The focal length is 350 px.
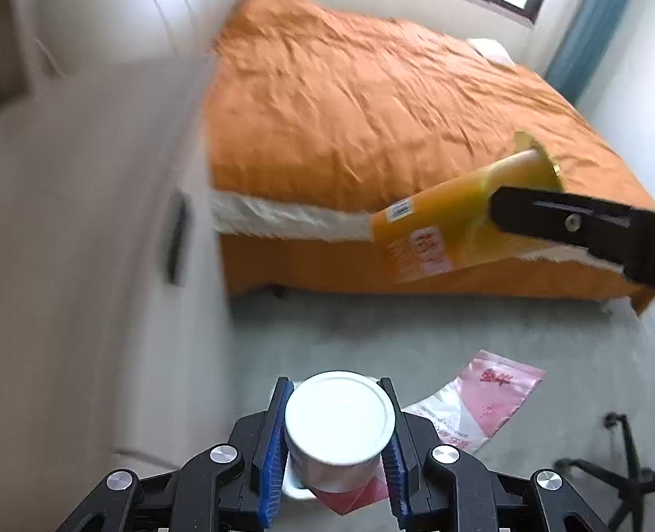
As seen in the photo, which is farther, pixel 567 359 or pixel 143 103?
pixel 567 359

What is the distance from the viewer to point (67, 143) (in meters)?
0.167

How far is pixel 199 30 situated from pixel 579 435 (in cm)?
180.5

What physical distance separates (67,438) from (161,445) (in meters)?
0.134

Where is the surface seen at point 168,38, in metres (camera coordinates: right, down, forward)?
(-0.344, -0.515, 0.588)

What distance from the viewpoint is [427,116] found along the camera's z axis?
855 millimetres

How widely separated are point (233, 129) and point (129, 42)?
287mm

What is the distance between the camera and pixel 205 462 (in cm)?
6.6

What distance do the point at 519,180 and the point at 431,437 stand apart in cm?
10.1

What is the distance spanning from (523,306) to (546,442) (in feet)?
1.739

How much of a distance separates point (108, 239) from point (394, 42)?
163.3 centimetres

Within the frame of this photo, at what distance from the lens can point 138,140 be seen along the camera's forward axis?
0.171 m

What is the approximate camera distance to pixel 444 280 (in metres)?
0.915

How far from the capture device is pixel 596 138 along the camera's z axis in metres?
1.239

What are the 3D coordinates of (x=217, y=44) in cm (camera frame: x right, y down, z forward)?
(-38.0, -79.1, 100.2)

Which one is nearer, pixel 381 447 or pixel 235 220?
pixel 381 447

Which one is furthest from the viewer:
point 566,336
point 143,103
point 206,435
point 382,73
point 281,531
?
point 566,336

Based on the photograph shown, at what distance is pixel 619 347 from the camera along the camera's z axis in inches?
45.68

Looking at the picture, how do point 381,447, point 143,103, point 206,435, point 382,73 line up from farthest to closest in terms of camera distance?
1. point 382,73
2. point 206,435
3. point 143,103
4. point 381,447

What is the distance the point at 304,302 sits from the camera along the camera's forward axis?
1.053 metres

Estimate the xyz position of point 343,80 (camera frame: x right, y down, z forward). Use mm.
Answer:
(43, -536, 898)

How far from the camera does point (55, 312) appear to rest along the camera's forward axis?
4.01 inches

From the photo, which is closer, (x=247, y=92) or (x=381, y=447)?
(x=381, y=447)
